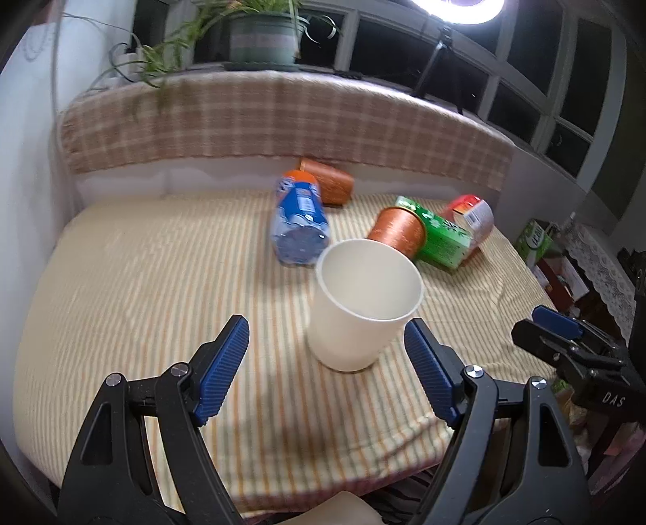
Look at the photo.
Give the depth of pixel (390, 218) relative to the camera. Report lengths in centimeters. Maybe 30.2cm.
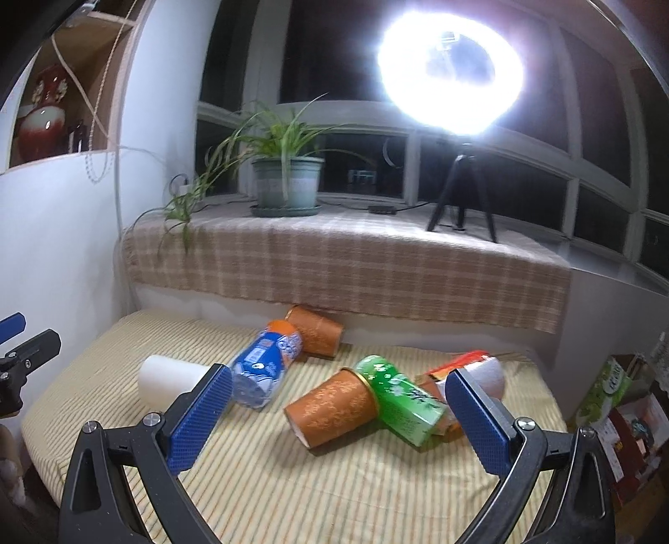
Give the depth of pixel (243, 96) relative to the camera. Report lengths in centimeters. Maybe 96.3cm.
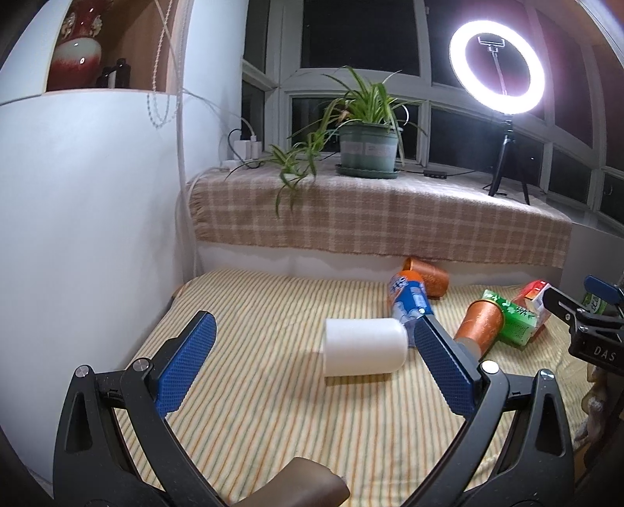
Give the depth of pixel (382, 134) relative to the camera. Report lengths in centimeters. Maybe 44.7cm.
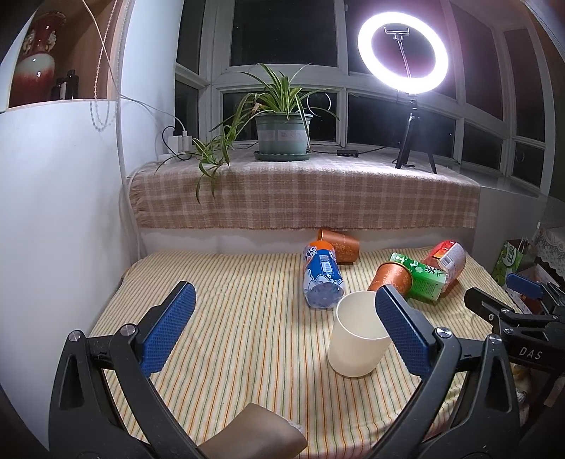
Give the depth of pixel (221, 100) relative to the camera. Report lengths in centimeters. Maybe 106.6cm.
